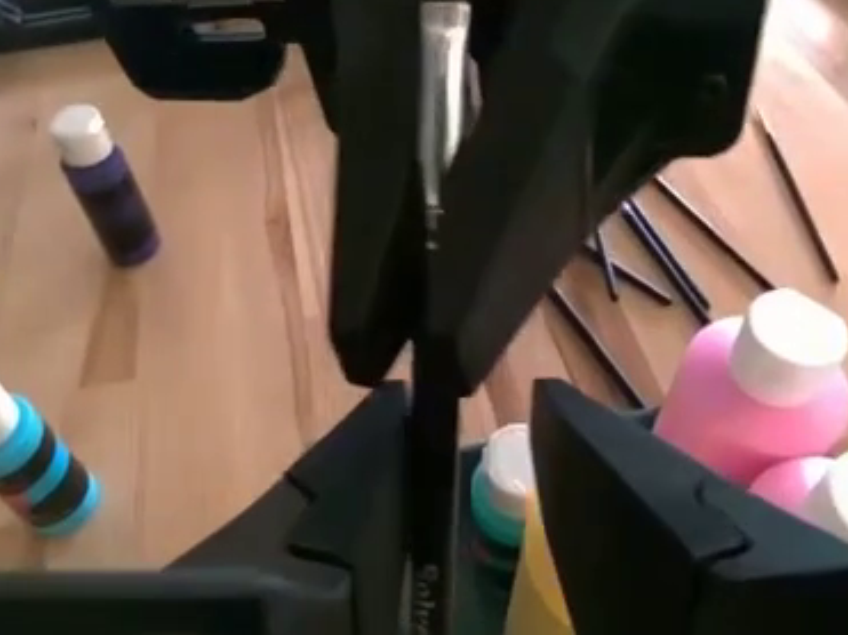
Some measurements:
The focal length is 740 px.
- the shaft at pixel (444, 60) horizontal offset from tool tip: 0.7 cm to the left
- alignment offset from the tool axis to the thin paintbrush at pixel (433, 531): 0.8 cm to the left and 0.6 cm down
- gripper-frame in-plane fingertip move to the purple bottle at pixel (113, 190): 17.8 cm to the left and 4.3 cm down
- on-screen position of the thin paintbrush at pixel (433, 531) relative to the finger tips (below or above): below
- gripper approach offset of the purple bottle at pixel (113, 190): 30.6 cm
